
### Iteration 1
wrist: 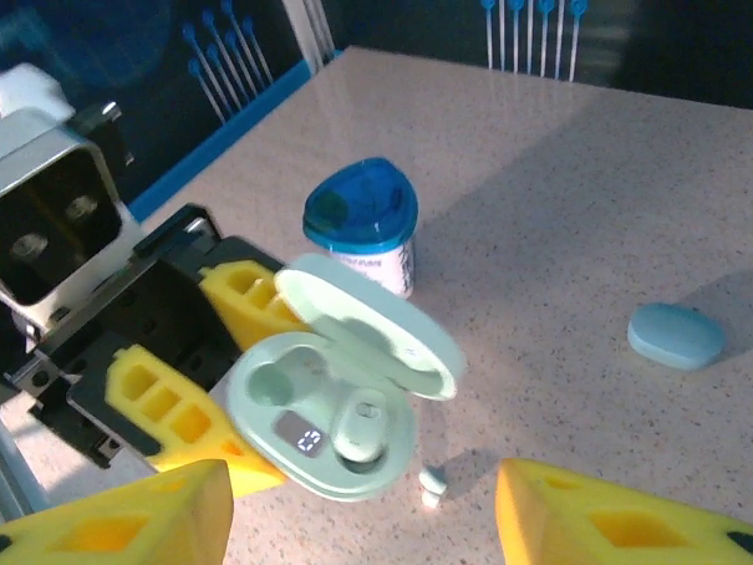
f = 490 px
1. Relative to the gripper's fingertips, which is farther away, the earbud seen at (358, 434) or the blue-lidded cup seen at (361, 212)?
blue-lidded cup
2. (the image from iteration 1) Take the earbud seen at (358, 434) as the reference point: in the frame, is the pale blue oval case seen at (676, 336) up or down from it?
up
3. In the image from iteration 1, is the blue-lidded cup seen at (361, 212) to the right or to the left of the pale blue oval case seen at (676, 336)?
left

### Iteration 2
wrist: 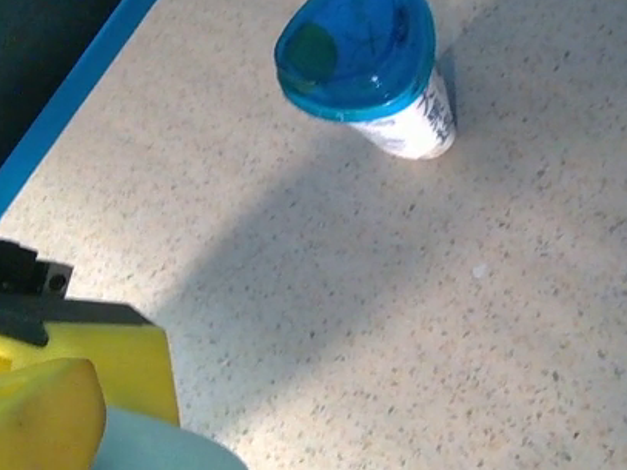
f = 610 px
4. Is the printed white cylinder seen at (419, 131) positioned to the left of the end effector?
no
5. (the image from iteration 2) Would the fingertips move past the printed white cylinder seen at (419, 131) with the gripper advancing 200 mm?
no
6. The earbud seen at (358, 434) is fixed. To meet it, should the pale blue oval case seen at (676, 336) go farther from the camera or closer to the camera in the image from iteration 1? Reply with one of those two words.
closer
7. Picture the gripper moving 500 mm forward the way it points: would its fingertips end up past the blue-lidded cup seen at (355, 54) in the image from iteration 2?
yes
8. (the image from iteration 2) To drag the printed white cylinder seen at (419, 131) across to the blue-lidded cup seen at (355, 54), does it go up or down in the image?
up
